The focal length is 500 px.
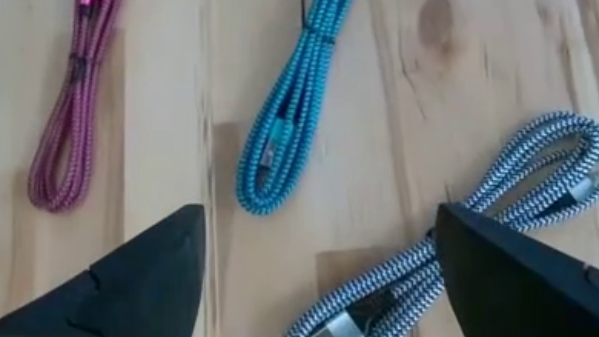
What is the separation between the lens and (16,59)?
0.834ft

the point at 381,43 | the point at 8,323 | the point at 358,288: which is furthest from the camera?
the point at 381,43

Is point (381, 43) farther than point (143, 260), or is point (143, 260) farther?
point (381, 43)

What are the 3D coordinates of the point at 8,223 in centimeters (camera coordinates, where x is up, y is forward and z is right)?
(-2.7, 24.1, -14.3)

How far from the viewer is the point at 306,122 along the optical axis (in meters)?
0.224

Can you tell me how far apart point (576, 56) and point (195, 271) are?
20.8cm

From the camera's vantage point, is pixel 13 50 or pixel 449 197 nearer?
pixel 449 197

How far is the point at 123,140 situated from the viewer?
0.241 metres

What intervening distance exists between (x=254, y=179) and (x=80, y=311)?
0.157m

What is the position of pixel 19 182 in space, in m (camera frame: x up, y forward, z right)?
(-0.007, 0.243, -0.140)

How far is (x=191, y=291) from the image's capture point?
3.65 inches

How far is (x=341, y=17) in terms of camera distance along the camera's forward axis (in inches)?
9.25

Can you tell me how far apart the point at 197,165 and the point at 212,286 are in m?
0.056

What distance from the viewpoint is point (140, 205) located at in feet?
0.772

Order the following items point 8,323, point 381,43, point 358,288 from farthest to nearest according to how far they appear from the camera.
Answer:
1. point 381,43
2. point 358,288
3. point 8,323

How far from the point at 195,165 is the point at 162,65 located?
0.055 meters

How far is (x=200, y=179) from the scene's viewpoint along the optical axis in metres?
0.234

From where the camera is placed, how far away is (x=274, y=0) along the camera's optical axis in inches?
9.66

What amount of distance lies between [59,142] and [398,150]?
162mm

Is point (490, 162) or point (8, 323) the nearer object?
point (8, 323)

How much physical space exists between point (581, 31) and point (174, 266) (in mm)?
223

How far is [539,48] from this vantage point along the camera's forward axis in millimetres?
229

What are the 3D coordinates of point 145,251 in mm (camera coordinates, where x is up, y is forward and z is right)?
(-13, 81, -25)
